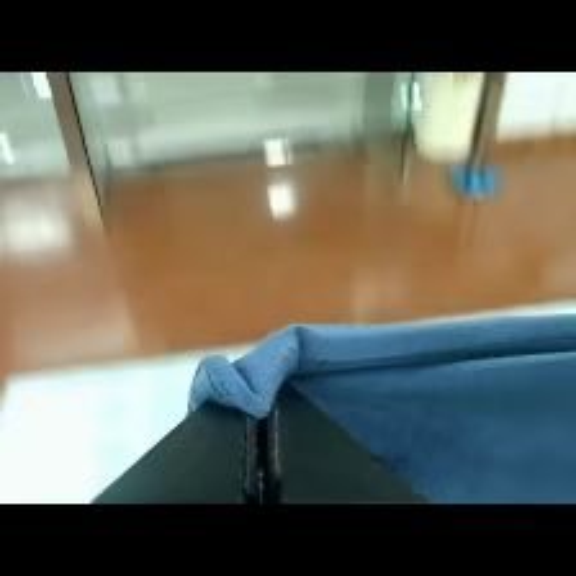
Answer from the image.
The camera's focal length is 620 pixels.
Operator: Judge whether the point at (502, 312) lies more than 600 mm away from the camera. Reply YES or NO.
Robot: YES
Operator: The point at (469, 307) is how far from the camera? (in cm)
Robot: 96.9 cm
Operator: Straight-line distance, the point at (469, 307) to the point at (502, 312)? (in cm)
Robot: 5.0 cm
